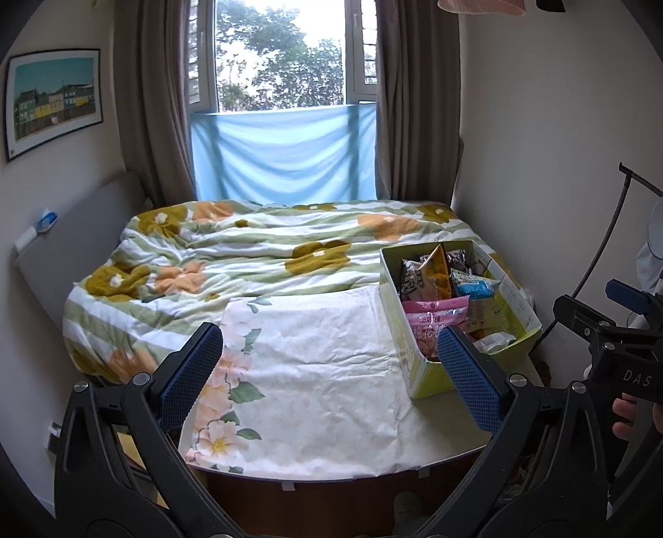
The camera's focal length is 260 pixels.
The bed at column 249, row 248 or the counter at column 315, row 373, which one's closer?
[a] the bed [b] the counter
b
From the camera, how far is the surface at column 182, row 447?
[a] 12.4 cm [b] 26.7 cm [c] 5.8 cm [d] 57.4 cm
b
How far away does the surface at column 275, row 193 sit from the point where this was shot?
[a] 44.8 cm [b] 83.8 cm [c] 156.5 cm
c
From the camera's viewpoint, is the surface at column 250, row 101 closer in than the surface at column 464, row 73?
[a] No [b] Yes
a
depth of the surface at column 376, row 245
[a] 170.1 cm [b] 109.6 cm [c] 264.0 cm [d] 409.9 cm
b
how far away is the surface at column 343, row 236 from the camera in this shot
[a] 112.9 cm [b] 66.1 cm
a
